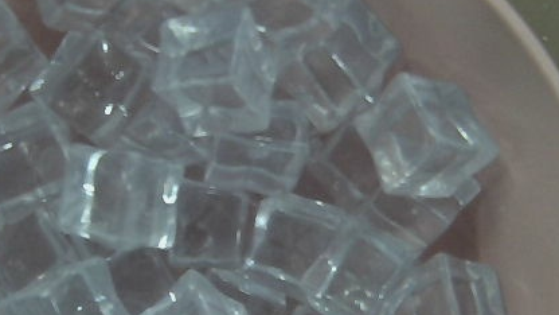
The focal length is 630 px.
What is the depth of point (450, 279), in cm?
17.1
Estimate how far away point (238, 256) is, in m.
0.166
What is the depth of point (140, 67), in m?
0.156
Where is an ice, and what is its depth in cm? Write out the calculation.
Position in the image: (215, 74)
Endpoints: (155, 75), (276, 67)
Span in pixels = sqrt((276 - 155)^2 + (75 - 67)^2) = 121 px
Actual span ≈ 3.1 cm
Depth = focal length * actual span / span in pixels = 630 * 3.1 / 121 = 16.1 cm
